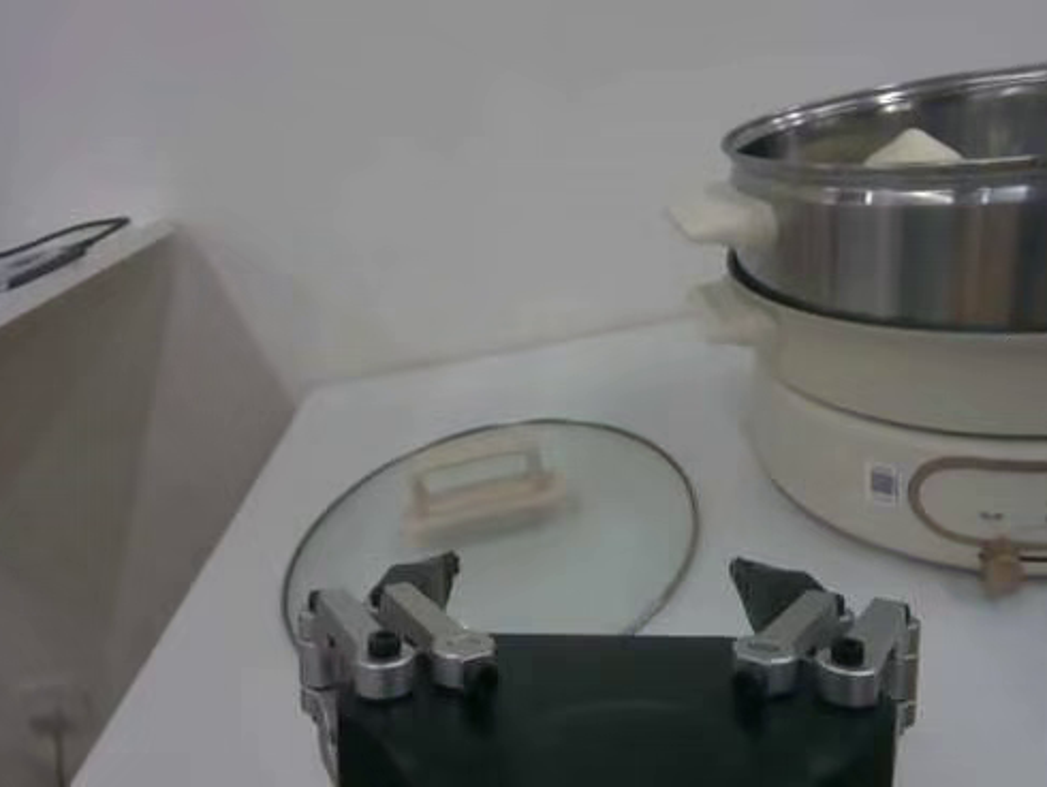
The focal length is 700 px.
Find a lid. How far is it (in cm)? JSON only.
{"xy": [554, 499], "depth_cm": 46.0}
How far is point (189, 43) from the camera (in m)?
0.612
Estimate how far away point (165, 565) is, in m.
0.858
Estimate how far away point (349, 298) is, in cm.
72.4
